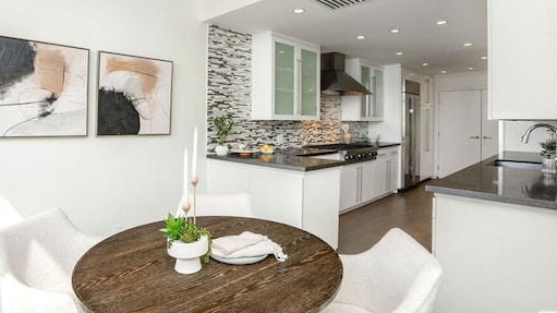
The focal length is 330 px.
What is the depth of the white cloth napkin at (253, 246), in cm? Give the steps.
Edges: (210, 254), (287, 255)
Real size ≈ 32.3 cm
Apparent size = √((287 - 210)² + (255 - 254)²) = 77 px
Distance = focal length · real size / apparent size = 330 · 32.3 / 77 = 138.4 cm
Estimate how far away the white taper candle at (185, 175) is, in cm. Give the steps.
Edges: (185, 148), (185, 201)
Real size ≈ 18.8 cm
Apparent size = 201 - 148 = 53 px
Distance = focal length · real size / apparent size = 330 · 18.8 / 53 = 117.1 cm
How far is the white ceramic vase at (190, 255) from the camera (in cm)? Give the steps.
Edges: (166, 249), (208, 249)
Real size ≈ 15.5 cm
Apparent size = 208 - 166 = 42 px
Distance = focal length · real size / apparent size = 330 · 15.5 / 42 = 121.8 cm
